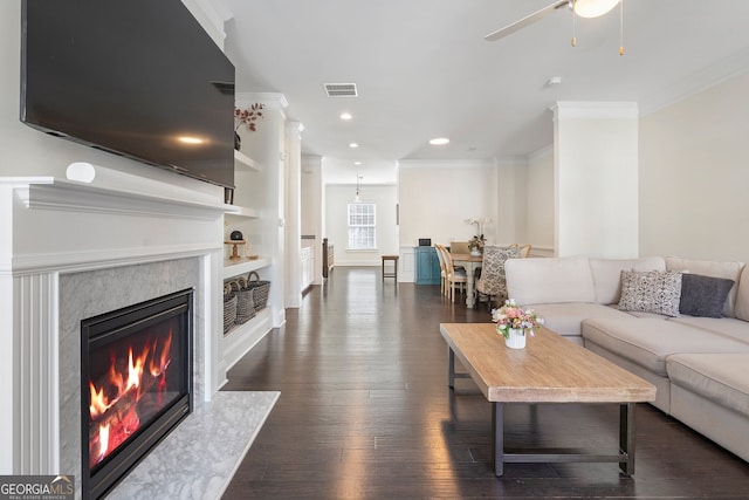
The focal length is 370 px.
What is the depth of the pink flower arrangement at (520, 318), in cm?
220.7
